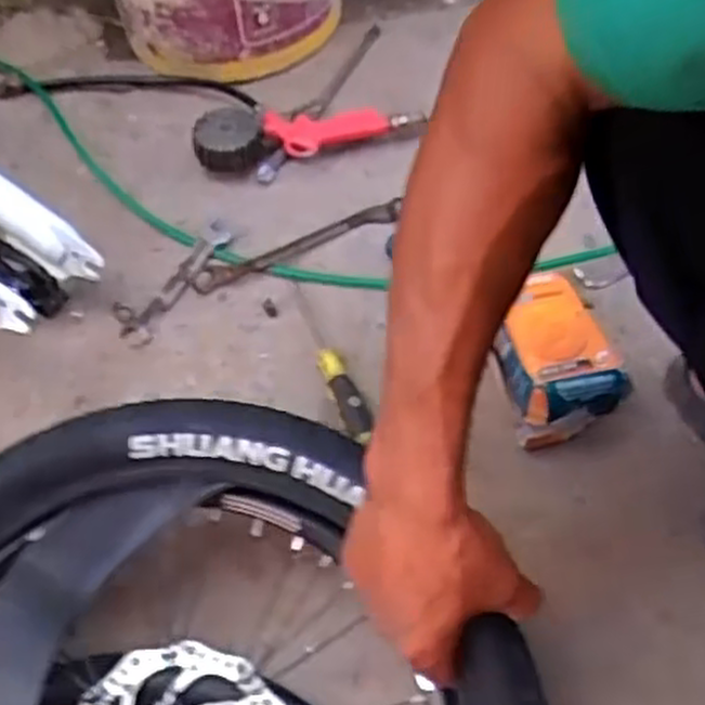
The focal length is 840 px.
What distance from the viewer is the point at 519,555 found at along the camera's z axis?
2.215ft

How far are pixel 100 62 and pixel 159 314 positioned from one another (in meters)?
0.41

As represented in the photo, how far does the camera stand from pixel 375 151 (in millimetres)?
885

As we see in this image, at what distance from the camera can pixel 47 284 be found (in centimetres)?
74.8

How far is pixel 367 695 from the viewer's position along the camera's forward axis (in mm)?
608

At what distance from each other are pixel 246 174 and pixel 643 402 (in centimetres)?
45.3

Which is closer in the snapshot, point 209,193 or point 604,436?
point 604,436

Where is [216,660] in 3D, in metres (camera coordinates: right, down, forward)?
(-0.096, 0.213, 0.579)

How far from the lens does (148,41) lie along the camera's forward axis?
0.97m

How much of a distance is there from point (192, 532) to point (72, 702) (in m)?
0.14

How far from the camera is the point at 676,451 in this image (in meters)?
0.69

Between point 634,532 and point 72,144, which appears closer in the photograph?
point 634,532

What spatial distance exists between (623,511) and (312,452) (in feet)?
0.94

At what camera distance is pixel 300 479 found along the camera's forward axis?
1.766 feet

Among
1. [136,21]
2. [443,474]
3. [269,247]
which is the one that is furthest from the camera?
[136,21]

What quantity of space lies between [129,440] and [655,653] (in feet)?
1.38

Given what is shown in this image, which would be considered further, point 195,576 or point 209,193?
point 209,193

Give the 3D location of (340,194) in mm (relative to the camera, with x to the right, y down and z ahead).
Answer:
(-14, -164, 863)

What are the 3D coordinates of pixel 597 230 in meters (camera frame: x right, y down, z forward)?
(0.237, -0.120, 0.838)

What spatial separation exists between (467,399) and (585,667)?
0.32 meters

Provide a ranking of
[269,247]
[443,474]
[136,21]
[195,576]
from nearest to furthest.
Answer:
[443,474], [195,576], [269,247], [136,21]

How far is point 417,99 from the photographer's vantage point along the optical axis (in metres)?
1.02

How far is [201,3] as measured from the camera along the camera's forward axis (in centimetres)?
88.3
